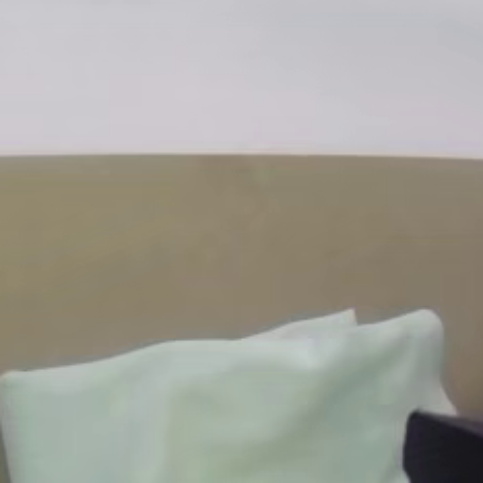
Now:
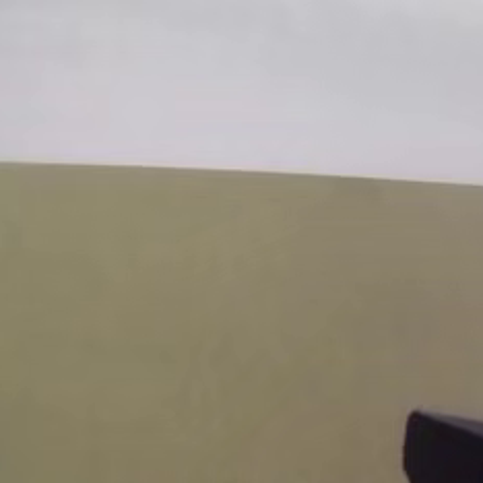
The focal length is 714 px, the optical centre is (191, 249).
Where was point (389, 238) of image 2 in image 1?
[267, 220]
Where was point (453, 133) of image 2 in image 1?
[346, 102]
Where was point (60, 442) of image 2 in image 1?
out of view
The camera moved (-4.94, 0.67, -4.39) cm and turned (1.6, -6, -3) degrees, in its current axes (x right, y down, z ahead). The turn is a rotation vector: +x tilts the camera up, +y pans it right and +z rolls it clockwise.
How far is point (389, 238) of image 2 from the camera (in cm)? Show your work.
Same point in image 1: (267, 220)
Lens distortion: too large to triangulate
Depth ≈ 58.7 cm
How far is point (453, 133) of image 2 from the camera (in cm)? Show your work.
Same point in image 1: (346, 102)
Lens distortion: too large to triangulate
Depth ≈ 80.3 cm
